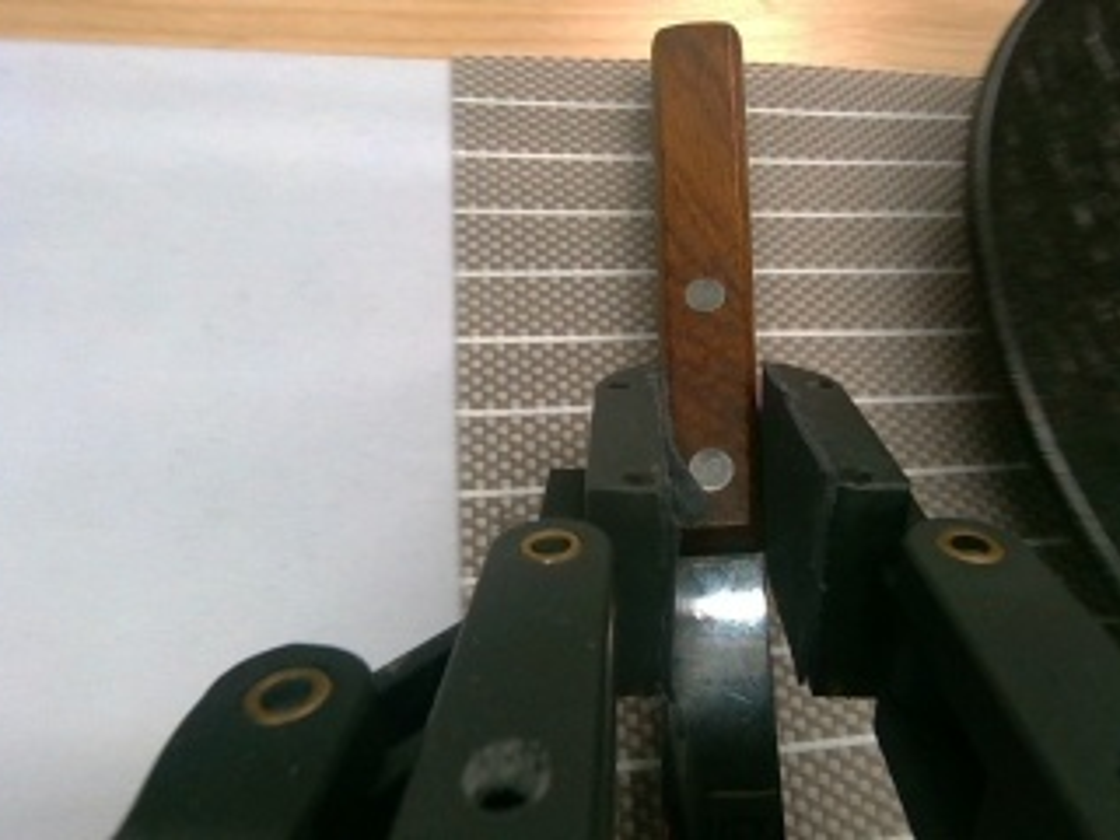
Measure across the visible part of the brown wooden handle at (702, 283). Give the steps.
Real size ≈ 1.2 cm
Endpoints: (664, 285), (751, 282)
Size in pixels = √((751 - 664)² + (285 - 282)²) = 87 px
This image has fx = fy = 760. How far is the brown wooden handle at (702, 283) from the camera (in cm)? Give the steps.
Depth = focal length · real size / size in pixels = 760 · 1.2 / 87 = 10.5 cm
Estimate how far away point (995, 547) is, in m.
0.07
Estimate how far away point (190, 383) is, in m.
0.11
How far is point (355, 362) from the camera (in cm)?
11.7
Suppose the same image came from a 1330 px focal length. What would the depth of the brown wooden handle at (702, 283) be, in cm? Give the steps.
Depth = focal length · real size / size in pixels = 1330 · 1.2 / 87 = 18.3 cm
